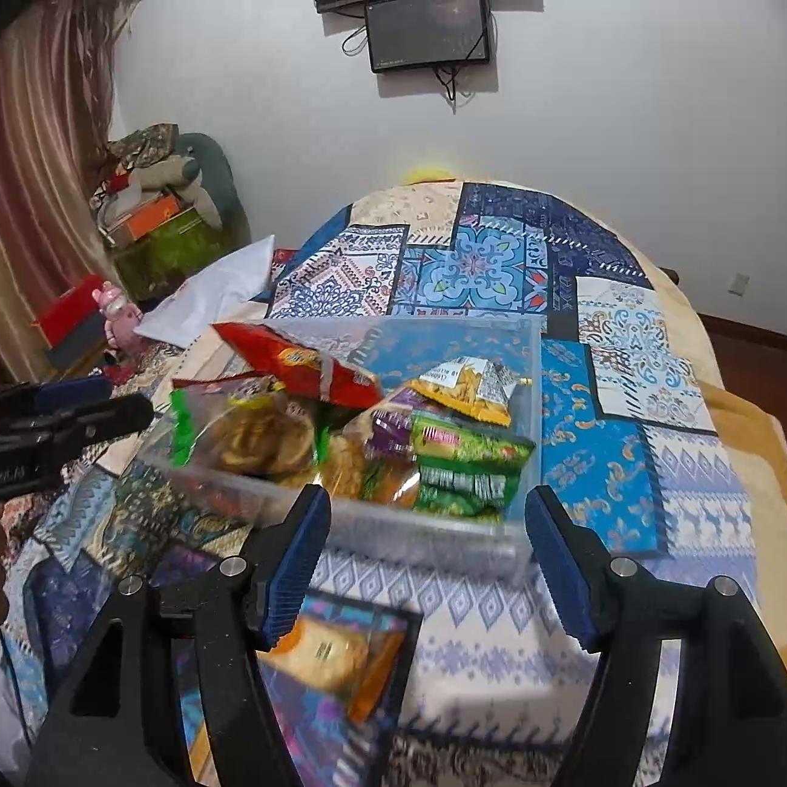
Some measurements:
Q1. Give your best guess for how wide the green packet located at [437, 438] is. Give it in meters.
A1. 0.019

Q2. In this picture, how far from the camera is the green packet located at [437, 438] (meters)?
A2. 0.169

